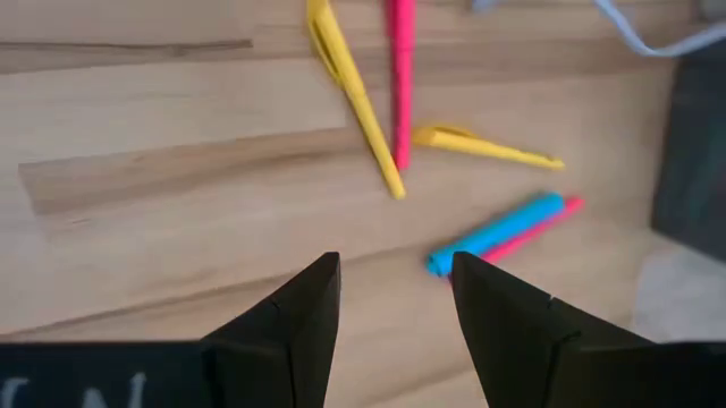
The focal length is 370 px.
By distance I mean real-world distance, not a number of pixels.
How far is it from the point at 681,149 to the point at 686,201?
0.152ft

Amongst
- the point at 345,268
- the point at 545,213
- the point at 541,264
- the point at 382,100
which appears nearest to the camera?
the point at 382,100

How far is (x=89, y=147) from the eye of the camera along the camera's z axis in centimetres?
19.2

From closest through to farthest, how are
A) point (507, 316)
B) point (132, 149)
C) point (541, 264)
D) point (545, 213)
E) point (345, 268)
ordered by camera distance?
1. point (507, 316)
2. point (132, 149)
3. point (345, 268)
4. point (545, 213)
5. point (541, 264)

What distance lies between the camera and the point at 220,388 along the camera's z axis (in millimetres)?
36

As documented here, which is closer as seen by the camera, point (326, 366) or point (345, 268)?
point (326, 366)

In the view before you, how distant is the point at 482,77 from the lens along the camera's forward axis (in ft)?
0.84

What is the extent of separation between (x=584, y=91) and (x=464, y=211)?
13.8cm

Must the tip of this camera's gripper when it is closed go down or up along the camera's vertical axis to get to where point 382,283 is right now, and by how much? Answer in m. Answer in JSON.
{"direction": "down", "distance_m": 0.039}

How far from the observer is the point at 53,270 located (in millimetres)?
203

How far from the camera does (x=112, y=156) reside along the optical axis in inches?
7.77

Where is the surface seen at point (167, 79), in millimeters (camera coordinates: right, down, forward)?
(-107, -68, 196)

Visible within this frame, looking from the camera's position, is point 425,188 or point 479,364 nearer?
point 479,364

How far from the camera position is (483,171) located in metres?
0.28

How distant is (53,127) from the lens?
0.607 ft

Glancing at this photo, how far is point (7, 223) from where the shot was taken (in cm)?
19.0

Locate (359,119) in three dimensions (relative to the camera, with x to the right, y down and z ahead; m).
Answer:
(-0.004, -0.056, 0.235)

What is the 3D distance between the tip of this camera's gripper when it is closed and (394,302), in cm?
18.5

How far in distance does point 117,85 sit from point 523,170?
0.28 m

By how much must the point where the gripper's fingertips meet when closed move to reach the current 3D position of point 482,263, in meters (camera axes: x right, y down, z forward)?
(0.020, -0.004, -0.014)

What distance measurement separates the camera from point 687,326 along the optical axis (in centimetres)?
43.5

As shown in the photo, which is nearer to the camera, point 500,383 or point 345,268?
point 500,383

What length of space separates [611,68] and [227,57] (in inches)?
11.47

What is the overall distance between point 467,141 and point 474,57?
5.7cm

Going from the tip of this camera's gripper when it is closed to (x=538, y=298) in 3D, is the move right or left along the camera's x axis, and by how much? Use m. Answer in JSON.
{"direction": "right", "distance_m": 0.025}

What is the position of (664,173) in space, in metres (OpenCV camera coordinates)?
(0.277, -0.031, 0.337)

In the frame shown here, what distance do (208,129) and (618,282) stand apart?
1.324ft
